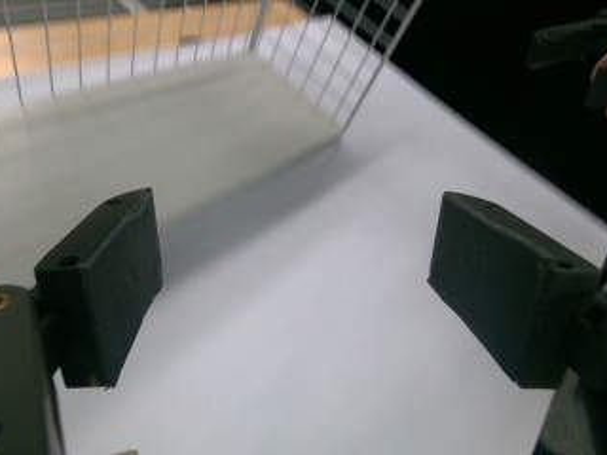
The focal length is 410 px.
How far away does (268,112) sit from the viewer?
0.417 metres

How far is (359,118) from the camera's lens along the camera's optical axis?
1.652 feet

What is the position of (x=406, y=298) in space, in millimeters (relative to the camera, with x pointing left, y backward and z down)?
(-86, -353, 60)

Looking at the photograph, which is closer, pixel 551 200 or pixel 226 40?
pixel 226 40

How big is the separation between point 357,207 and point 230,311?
0.175m

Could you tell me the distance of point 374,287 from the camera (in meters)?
0.347

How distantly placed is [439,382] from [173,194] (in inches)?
9.63

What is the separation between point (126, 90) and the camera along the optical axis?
0.358m

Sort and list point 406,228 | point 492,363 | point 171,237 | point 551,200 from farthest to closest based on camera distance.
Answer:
point 551,200, point 406,228, point 492,363, point 171,237

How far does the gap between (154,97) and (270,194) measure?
0.139 metres

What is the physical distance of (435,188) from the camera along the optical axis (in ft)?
1.547

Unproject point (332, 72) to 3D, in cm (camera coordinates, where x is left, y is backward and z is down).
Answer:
(-3.8, -54.6, -20.3)

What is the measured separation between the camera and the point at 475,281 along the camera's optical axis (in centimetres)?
9.5

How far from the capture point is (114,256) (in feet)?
0.260

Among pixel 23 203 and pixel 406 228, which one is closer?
pixel 23 203

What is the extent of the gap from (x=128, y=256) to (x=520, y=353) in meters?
0.081

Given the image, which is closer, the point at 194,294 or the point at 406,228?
the point at 194,294

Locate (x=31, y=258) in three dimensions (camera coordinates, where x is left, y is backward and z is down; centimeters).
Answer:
(16.6, -23.7, 1.9)

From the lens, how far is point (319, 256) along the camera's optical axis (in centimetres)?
34.5

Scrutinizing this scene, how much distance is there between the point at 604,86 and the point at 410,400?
24.0 cm

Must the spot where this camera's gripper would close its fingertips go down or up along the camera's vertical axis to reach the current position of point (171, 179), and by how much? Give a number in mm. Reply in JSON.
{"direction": "up", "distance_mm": 34}

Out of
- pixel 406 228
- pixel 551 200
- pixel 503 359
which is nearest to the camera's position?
pixel 503 359

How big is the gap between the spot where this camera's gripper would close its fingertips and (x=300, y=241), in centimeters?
24.1

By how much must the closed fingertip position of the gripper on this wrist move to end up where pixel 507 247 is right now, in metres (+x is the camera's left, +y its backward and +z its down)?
(-0.045, 0.022, 0.009)

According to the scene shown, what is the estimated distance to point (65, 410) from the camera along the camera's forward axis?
209 mm

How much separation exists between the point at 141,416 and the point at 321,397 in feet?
0.373

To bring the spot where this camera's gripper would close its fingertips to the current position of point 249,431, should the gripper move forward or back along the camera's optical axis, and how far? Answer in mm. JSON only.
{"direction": "forward", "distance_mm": 134}
